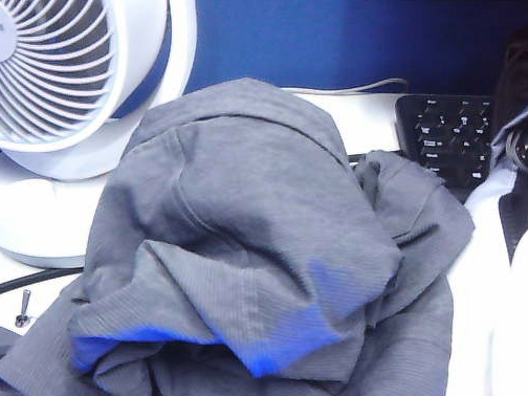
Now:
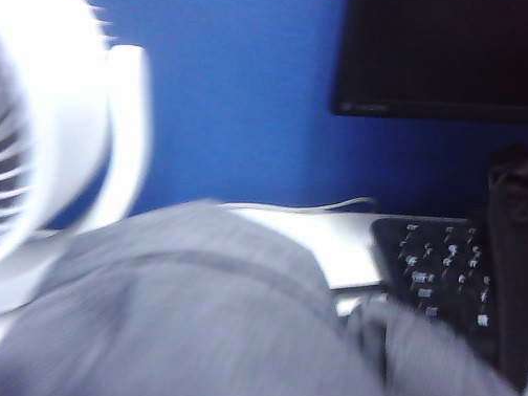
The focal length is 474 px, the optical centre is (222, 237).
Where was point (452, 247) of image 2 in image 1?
[464, 118]
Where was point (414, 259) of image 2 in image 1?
[428, 128]
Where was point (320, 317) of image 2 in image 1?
[329, 153]
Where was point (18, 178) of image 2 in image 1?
[101, 66]
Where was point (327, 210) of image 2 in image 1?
[358, 91]
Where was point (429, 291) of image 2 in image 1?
[436, 154]
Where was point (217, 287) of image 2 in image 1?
[254, 134]
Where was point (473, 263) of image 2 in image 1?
[480, 131]
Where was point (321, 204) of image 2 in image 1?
[352, 86]
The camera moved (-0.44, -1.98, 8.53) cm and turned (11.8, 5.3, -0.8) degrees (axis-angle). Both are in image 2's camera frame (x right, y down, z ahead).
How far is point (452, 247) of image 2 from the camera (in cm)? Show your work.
Same point in image 1: (464, 118)
Lens distortion: small
Corrected for the turn = (464, 118) rotated by (-11.8, -5.3, 0.8) degrees = (406, 224)
Parallax in x = 406 - 452 = -46 px
Pixels from centre = 406 - 222 = 184 px
Depth = (focal length · move right - pixels from centre · move ahead) / parallax = (474 · (-0.44) - 184 · 8.53) / (-46) = (-208.56 - 1569.52) / (-46) = -1778.08 / (-46) = 38.7 cm
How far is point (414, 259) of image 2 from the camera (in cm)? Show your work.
Same point in image 1: (428, 128)
Lens distortion: small
Corrected for the turn = (428, 128) rotated by (-11.8, -5.3, 0.8) degrees = (374, 232)
Parallax in x = 374 - 414 = -40 px
Pixels from centre = 374 - 222 = 152 px
Depth = (focal length · move right - pixels from centre · move ahead) / parallax = (474 · (-0.44) - 152 · 8.53) / (-40) = (-208.56 - 1296.56) / (-40) = -1505.12 / (-40) = 37.6 cm
